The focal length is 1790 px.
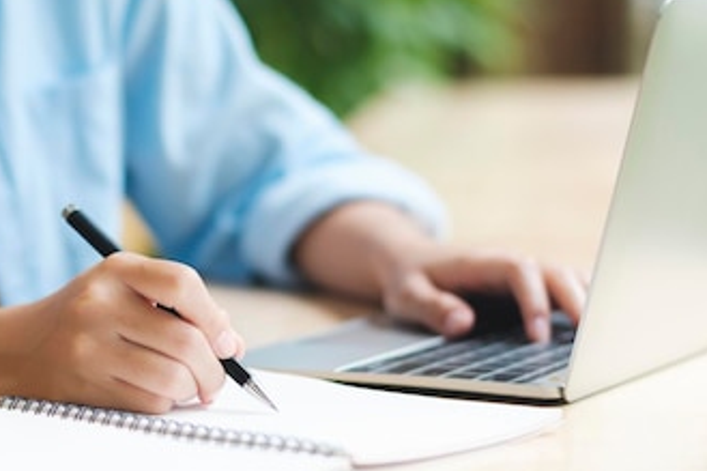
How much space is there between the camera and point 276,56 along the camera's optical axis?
4775mm

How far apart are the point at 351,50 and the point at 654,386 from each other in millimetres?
3786

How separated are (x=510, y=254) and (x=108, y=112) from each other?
47 cm

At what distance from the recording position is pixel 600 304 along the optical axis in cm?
96

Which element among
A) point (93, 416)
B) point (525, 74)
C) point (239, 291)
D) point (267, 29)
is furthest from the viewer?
point (525, 74)

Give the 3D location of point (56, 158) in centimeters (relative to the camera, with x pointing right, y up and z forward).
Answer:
(-25, 7, 152)

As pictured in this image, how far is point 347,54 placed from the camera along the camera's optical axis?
188 inches

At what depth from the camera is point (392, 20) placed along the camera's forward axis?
474 centimetres

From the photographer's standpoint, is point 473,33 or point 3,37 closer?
point 3,37

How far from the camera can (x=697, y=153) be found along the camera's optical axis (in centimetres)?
99

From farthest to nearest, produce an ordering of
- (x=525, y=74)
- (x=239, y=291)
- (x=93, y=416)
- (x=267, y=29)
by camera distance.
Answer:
(x=525, y=74)
(x=267, y=29)
(x=239, y=291)
(x=93, y=416)

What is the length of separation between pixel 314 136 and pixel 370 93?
3139 mm

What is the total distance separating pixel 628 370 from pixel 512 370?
2.6 inches

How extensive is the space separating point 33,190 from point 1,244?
63 millimetres

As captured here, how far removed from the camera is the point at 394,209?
1437 millimetres

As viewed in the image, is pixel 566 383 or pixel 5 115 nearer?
pixel 566 383

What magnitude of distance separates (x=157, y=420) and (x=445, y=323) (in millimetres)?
338

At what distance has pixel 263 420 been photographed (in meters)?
0.92

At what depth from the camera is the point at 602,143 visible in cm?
241

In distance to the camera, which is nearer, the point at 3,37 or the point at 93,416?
the point at 93,416

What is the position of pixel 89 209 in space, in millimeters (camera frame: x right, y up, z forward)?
(-229, 22, 1545)

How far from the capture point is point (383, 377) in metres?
1.03

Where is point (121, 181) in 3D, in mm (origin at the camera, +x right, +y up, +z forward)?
(-208, 48, 1595)
